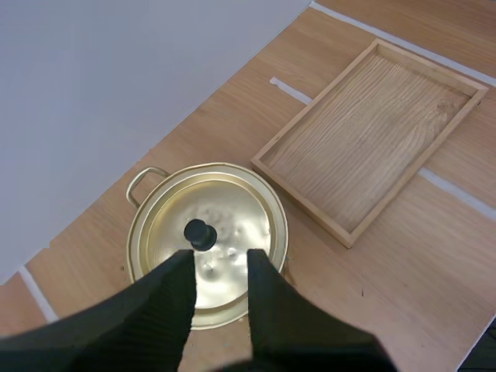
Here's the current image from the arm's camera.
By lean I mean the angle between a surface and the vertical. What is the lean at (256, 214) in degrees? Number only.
83

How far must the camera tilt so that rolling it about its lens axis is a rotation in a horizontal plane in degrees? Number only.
27

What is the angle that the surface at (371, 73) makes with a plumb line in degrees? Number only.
89

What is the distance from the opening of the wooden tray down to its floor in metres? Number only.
0.016

